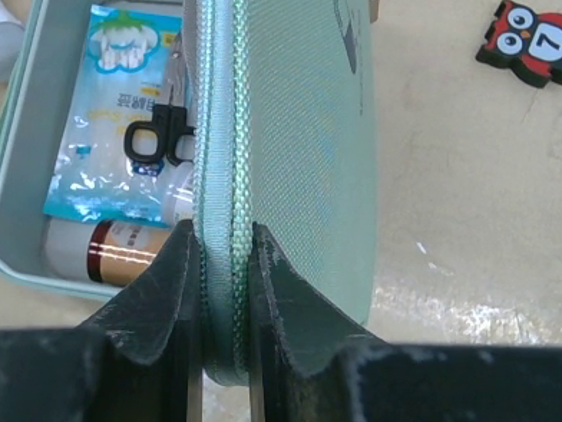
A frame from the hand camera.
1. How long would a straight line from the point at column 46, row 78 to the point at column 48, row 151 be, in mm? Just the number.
54
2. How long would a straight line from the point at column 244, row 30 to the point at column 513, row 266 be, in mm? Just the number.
329
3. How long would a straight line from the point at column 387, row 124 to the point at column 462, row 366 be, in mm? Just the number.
408
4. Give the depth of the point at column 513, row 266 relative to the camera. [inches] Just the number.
16
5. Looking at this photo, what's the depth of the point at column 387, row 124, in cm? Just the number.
43
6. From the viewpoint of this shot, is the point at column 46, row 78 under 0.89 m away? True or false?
True
